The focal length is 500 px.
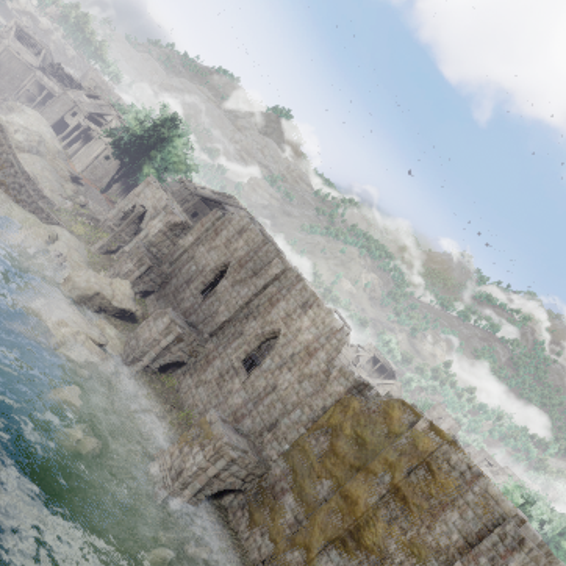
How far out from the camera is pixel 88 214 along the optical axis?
44551 millimetres

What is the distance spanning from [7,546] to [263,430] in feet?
39.5

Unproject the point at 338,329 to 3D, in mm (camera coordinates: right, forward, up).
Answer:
(2846, 25018, -2442)

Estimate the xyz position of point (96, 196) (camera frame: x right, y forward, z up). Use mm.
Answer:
(-19266, 54306, 8644)

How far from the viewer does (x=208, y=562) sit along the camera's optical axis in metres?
18.5

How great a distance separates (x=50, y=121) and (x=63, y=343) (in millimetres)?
61337

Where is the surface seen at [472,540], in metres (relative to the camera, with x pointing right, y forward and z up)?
(6.51, 15.97, -8.83)

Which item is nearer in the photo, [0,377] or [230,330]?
[0,377]

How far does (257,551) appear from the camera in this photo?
65.7 ft

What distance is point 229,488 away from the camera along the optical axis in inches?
843

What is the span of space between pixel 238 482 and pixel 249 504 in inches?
46.3

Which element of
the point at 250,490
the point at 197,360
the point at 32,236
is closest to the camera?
the point at 250,490

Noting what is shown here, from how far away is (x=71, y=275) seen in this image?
103 feet

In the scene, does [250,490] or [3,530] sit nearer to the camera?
[3,530]

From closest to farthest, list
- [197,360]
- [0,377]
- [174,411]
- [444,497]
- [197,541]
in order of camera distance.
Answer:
[444,497]
[197,541]
[0,377]
[174,411]
[197,360]

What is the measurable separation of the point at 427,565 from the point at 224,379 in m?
14.6

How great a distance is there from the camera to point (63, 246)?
3641 cm

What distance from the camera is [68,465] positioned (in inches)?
729

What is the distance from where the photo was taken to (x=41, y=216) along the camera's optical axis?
125 ft

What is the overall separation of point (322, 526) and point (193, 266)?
854 inches

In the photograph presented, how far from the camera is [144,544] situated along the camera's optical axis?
1735 centimetres

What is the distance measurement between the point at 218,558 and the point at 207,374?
36.6ft

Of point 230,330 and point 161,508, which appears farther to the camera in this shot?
point 230,330
